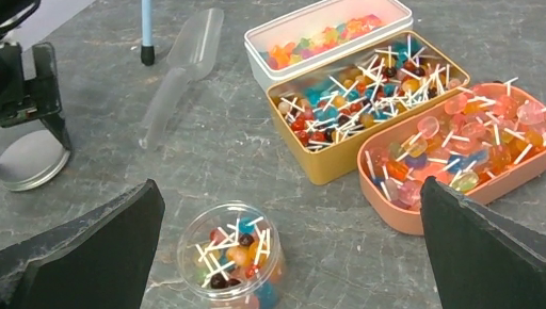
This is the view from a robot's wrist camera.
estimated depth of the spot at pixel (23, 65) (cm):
52
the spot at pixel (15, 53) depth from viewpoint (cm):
49
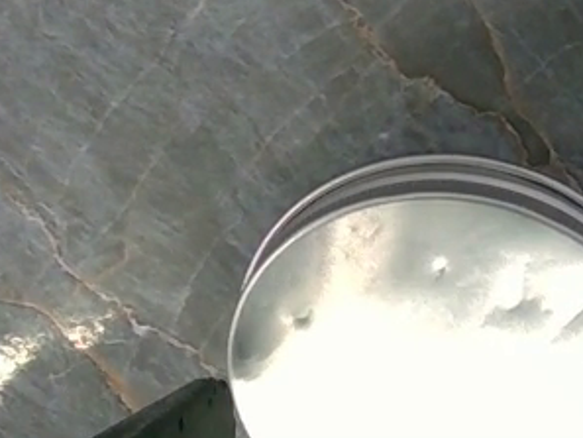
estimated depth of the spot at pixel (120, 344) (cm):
18
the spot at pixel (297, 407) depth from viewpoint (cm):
16
